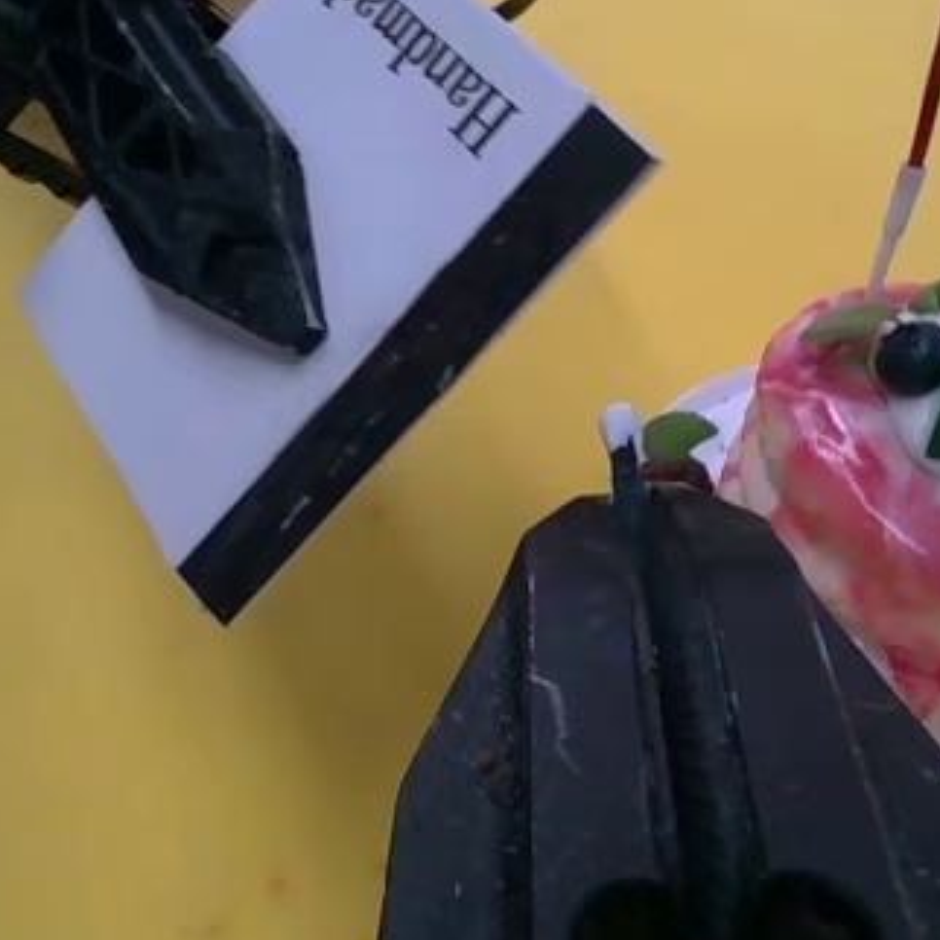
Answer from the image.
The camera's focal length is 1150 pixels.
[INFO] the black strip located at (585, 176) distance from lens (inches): 5.2
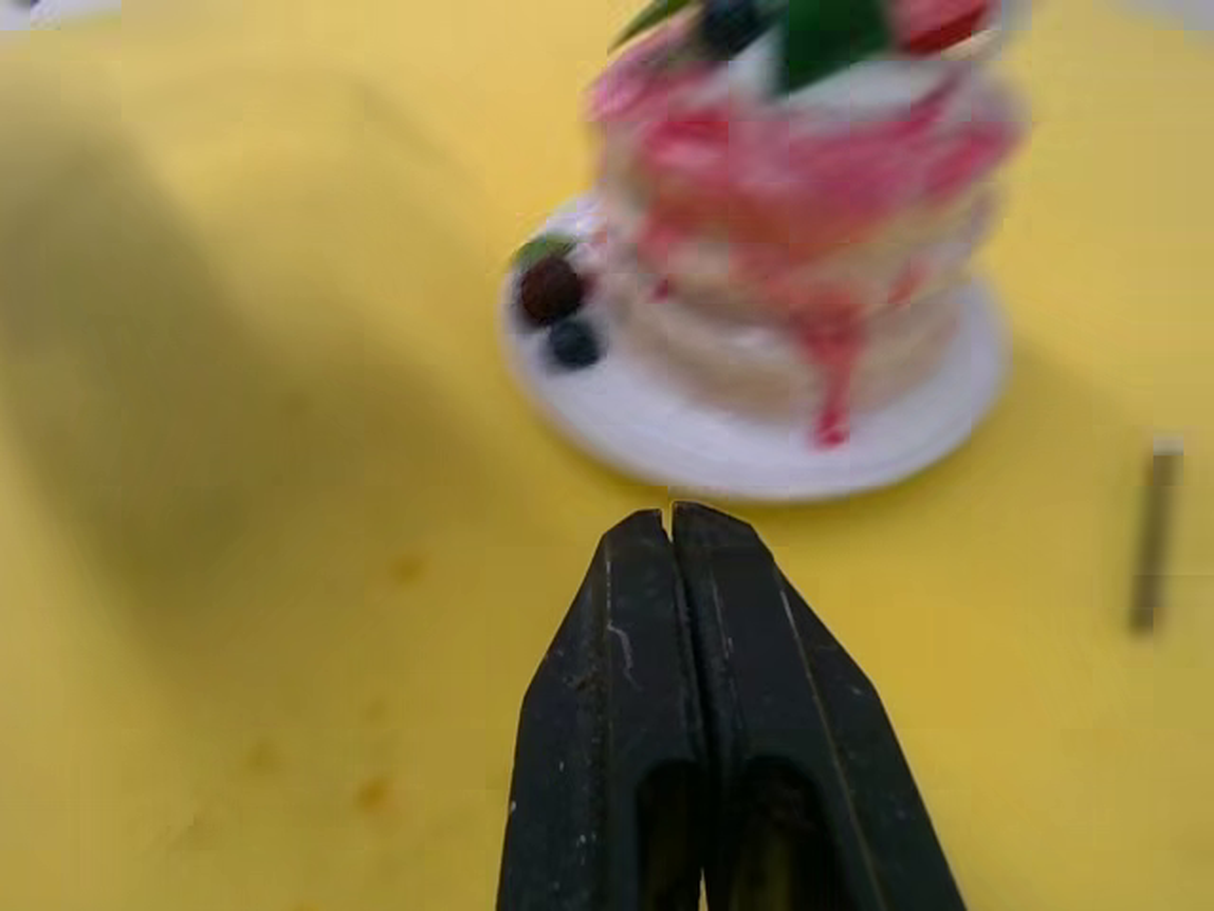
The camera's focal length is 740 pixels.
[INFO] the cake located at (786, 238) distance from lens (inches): 5.4
